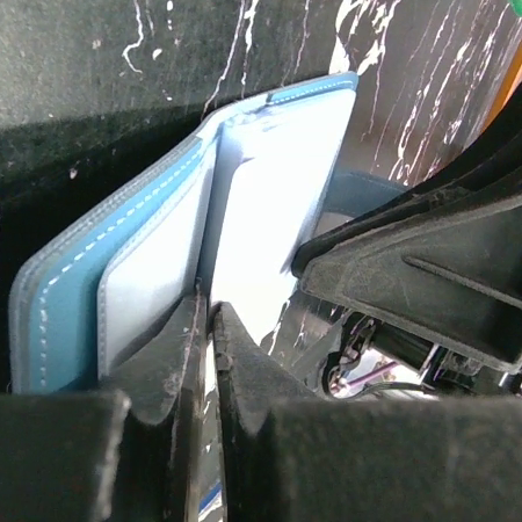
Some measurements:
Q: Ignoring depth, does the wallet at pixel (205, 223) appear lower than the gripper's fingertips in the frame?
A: no
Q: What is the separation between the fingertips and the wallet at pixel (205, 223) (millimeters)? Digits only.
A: 30
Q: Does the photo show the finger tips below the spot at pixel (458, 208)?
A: yes
